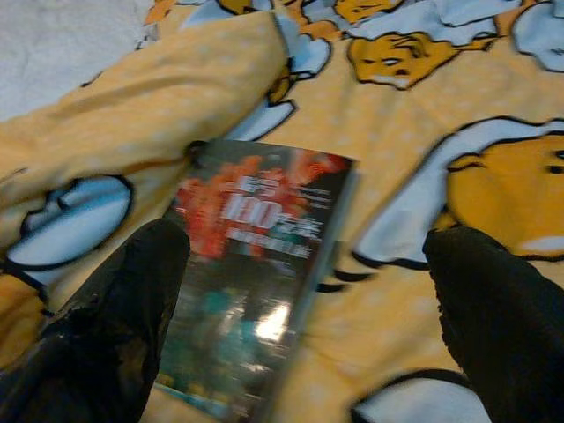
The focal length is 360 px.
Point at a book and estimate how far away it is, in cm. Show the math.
Pixel: (256, 281)
Endpoints: (193, 404), (280, 146)
Size in pixels = √((280 − 193)² + (404 − 146)²) = 272 px
Physical size ≈ 19.2 cm
Depth = focal length × physical size / size in pixels = 360 × 19.2 / 272 = 25.4 cm
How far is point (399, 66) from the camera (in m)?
0.37
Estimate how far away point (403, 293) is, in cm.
21.3
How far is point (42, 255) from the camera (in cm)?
25.7
